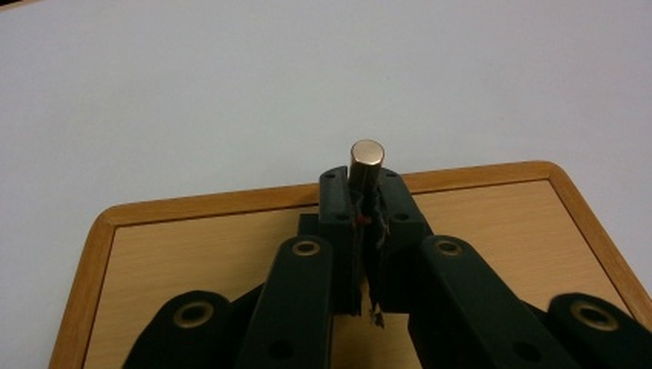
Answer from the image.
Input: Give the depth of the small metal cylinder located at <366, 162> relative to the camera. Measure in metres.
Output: 0.084 metres
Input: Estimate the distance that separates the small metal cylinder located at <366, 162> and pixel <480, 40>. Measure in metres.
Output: 0.177 metres
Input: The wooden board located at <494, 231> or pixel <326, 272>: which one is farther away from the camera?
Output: the wooden board located at <494, 231>
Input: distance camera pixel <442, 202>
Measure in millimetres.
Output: 118 millimetres
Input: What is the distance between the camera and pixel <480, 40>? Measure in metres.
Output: 0.211 metres
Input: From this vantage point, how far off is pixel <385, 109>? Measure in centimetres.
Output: 17.5 centimetres
